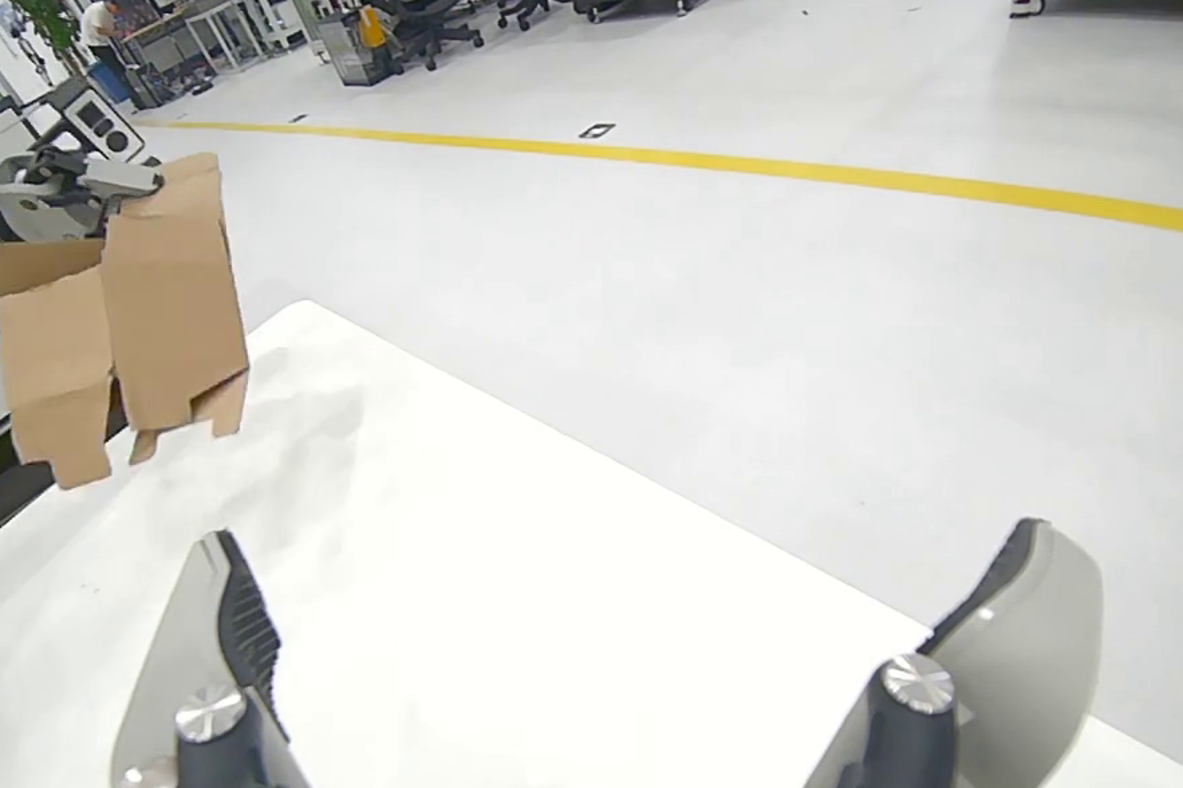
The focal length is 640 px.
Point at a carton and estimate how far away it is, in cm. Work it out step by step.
Position in the image: (133, 310)
Endpoints: (1, 341), (237, 305)
Size in the image = √((237 - 1)² + (341 - 305)²) = 239 px
Physical size ≈ 15.5 cm
Depth = focal length × physical size / size in the image = 640 × 15.5 / 239 = 41.5 cm
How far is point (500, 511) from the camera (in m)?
0.455
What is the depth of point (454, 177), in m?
2.354
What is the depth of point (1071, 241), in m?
1.384
